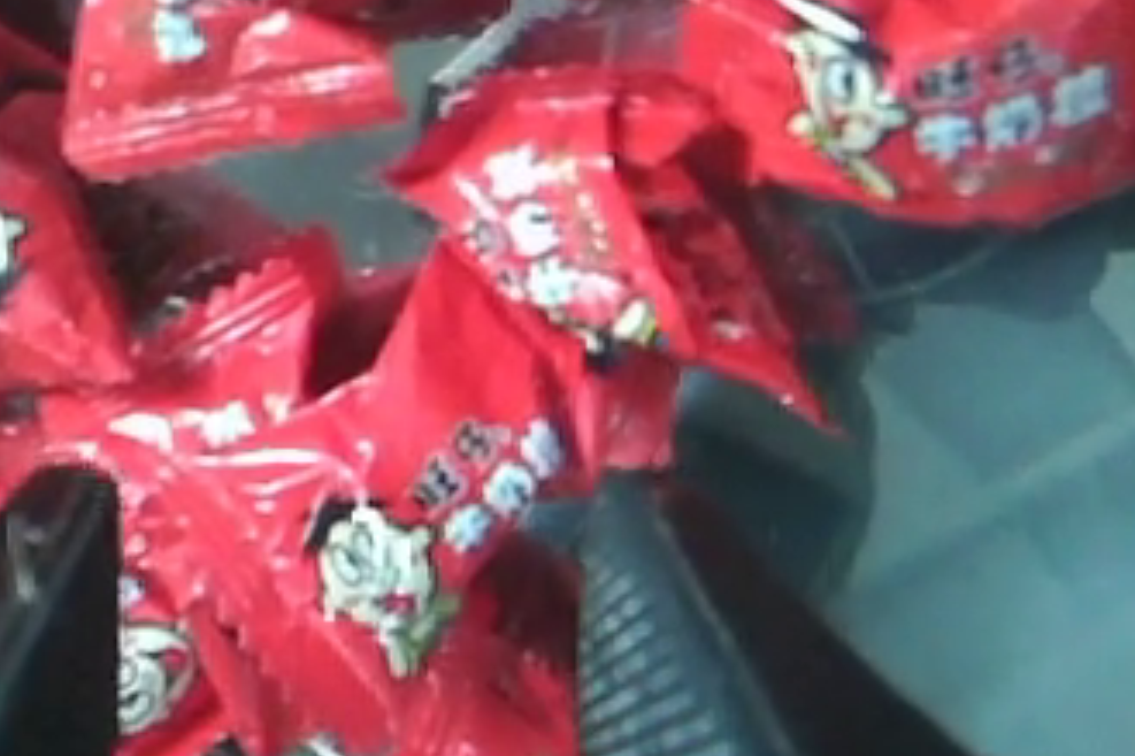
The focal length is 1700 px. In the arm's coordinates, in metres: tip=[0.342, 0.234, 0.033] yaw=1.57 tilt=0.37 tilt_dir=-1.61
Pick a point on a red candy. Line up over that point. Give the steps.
Red candy: at (391, 536)
Going straight down, the gripper lands at: (463, 429)
Gap right in the image ≈ -0.004 m
Gap up in the image ≈ -0.008 m
Image right, in the arm's axes = (cos(yaw), sin(yaw)) = (cos(1.57), sin(1.57)) = (0.001, 1.000)
Image up, in the arm's axes = (-sin(yaw), cos(yaw)) = (-1.000, 0.001)
Move = gap right * image right + gap up * image up = -0.004 * (0.001, 1.000) + (-0.008) * (-1.000, 0.001) = (0.008, -0.004) m
New position = tip + move = (0.342, 0.234) + (0.008, -0.004) = (0.350, 0.230) m
Length of the move = sqrt(0.008^2 + (-0.004)^2) = 0.009 m
Lined up before moving (within 0.02 m)? 0.009 < 0.02, so yes
